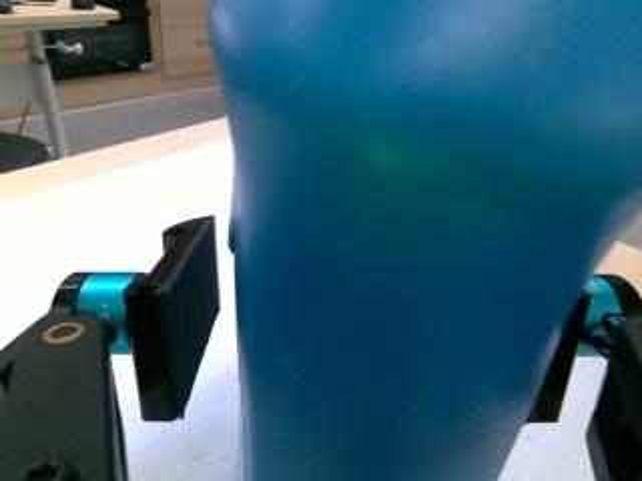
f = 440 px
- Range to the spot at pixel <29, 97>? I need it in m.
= 1.318
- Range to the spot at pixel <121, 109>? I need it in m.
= 1.974
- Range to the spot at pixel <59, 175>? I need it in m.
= 0.354
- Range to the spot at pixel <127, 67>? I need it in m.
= 1.957
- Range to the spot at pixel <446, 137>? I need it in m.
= 0.034
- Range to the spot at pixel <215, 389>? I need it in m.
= 0.187
